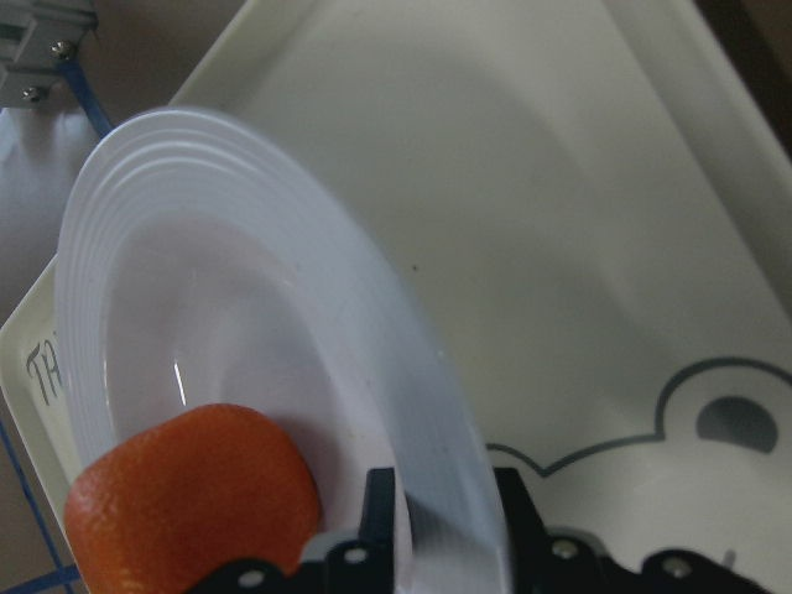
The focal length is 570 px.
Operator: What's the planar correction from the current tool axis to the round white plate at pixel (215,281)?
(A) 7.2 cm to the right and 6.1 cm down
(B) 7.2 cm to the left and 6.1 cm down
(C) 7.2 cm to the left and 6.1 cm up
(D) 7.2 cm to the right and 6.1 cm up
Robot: (C) 7.2 cm to the left and 6.1 cm up
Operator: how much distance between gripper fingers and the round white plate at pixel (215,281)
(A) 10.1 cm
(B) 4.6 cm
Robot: (A) 10.1 cm
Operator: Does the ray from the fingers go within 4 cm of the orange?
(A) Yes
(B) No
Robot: (B) No
